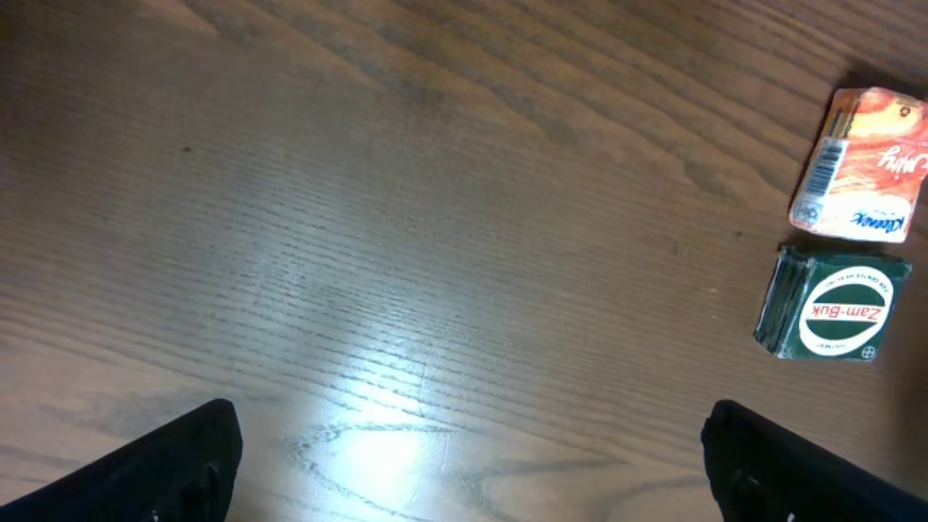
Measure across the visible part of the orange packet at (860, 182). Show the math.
Real size ≈ 7.2 cm
Endpoints: (843, 236), (891, 92)
Size in the image = sqrt((891 - 843)^2 + (236 - 92)^2) = 152 px
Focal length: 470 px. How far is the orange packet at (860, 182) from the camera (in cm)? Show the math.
Depth = focal length * real size / size in the image = 470 * 7.2 / 152 = 22.3 cm
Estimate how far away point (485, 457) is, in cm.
30.1
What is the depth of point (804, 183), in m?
0.259
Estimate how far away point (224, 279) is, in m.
0.250
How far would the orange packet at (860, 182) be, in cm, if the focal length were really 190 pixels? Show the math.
Depth = focal length * real size / size in the image = 190 * 7.2 / 152 = 9.0 cm
